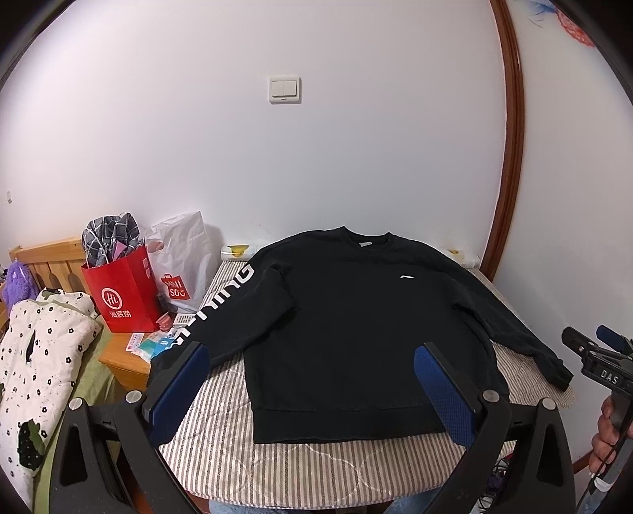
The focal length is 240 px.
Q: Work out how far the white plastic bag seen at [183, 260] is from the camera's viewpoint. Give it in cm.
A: 67
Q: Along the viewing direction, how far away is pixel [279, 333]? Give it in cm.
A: 48
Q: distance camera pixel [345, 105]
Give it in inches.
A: 23
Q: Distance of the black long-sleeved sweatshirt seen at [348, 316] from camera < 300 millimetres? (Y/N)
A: N
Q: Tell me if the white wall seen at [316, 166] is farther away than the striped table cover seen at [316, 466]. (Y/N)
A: Y
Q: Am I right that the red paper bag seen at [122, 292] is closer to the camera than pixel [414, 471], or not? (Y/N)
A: N
